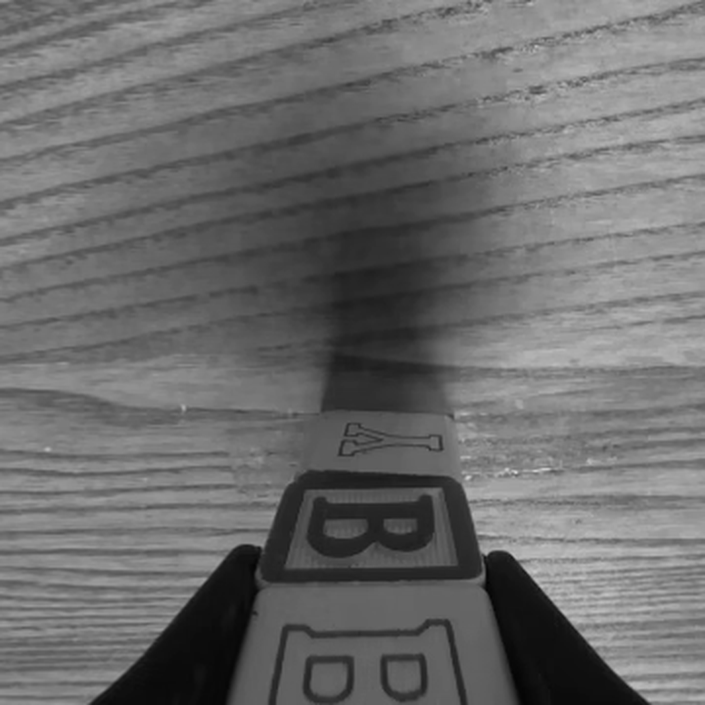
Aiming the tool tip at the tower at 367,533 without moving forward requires 0 cm left and 1 cm up.
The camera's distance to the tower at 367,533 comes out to 9 cm.
